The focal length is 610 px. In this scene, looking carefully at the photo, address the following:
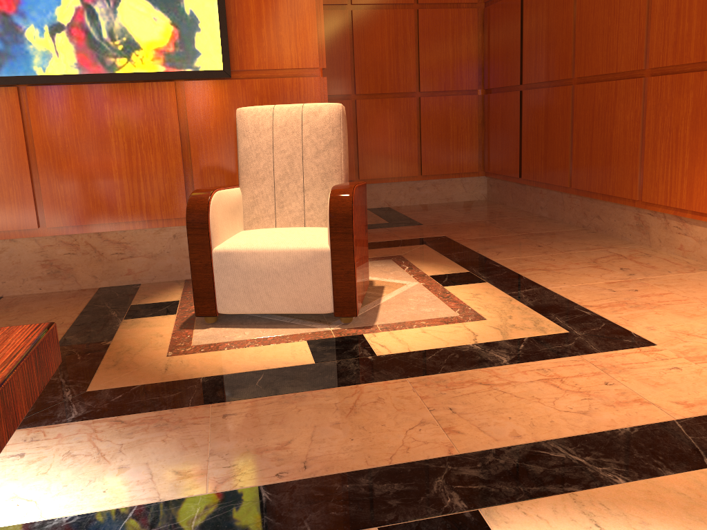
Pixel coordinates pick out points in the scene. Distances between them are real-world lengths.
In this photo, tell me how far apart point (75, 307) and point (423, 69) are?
3.93m

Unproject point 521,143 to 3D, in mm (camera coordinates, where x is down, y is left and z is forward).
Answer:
(-851, -1469, 5346)

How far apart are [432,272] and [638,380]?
157cm

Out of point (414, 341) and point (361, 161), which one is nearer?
point (414, 341)

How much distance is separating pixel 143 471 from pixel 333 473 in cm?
50

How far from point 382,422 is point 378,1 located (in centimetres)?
468

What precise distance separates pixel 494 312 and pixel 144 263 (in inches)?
78.6

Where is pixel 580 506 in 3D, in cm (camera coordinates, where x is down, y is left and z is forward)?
(61, -52, 139)

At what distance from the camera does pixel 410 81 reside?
5.81 metres

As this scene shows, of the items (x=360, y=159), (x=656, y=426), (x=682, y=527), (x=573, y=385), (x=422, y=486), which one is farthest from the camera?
(x=360, y=159)

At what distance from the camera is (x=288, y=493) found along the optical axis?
1.49 metres

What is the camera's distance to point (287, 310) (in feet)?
8.80

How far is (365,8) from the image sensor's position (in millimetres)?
5620

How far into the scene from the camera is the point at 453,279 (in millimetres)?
3330

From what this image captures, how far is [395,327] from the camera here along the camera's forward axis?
103 inches

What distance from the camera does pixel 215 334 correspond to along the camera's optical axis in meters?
2.63

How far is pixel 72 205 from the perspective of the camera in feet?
11.0

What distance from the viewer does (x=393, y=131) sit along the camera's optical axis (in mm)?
5864

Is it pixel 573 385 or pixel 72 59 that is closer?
pixel 573 385

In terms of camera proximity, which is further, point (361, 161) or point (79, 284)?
point (361, 161)

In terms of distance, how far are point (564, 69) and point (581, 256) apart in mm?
1619

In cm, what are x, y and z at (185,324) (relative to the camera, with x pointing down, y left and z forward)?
(38, 77, 279)

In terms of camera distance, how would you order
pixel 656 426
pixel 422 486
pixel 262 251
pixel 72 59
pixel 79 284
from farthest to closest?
1. pixel 79 284
2. pixel 72 59
3. pixel 262 251
4. pixel 656 426
5. pixel 422 486
